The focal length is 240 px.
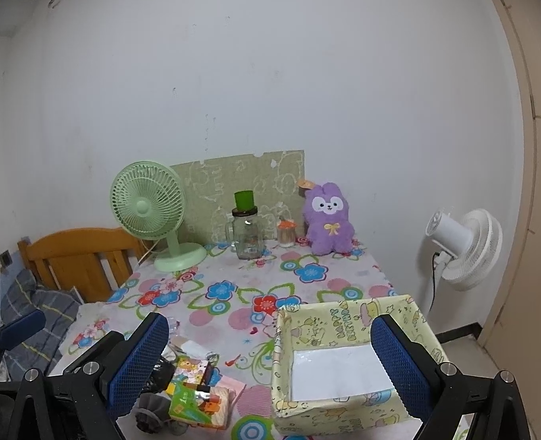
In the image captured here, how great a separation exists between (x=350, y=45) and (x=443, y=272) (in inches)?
31.85

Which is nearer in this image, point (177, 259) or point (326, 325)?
point (326, 325)

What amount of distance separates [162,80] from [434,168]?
97.1 centimetres

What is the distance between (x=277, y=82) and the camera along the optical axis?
2.190 ft

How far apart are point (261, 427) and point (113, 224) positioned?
0.870 meters

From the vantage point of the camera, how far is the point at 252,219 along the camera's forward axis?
2.181 ft

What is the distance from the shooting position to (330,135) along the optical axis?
0.714 metres

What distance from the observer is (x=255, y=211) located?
66.1 centimetres

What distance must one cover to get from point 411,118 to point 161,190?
797mm

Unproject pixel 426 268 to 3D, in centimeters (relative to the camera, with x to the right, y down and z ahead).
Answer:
(63.8, 18.1, 83.8)

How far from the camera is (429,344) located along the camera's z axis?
0.720 ft

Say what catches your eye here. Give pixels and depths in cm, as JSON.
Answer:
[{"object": "yellow cartoon-print paper box", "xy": [351, 323], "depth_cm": 31.3}]

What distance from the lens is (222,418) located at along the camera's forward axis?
0.215 m

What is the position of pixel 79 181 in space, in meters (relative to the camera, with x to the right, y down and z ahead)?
(-0.760, -0.180, 0.754)

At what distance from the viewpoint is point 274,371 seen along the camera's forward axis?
21.5cm

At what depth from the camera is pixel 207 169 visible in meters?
0.757

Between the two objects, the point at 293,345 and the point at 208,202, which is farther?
the point at 208,202

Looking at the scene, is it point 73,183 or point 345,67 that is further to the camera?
point 73,183
